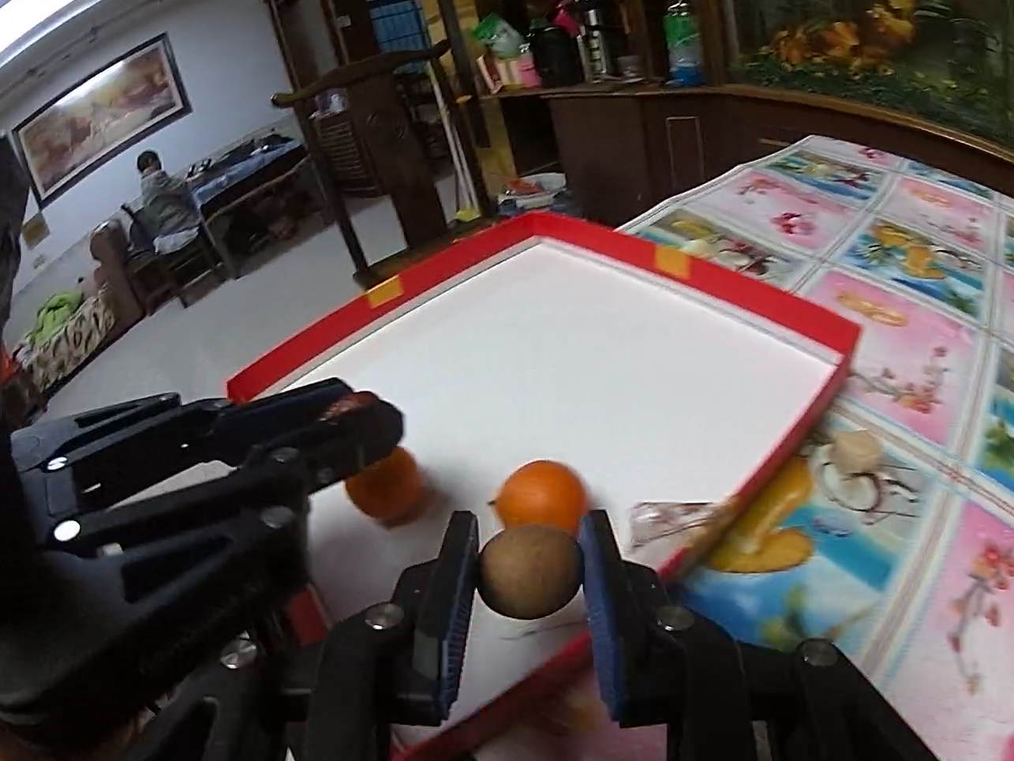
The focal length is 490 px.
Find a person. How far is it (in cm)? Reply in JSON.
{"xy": [163, 200], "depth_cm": 257.3}
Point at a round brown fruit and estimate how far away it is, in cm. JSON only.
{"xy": [532, 572], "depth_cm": 10.4}
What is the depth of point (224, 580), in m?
0.07
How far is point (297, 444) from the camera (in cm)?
12.3
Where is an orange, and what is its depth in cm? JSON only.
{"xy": [539, 495], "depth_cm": 15.6}
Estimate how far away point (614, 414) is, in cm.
22.1
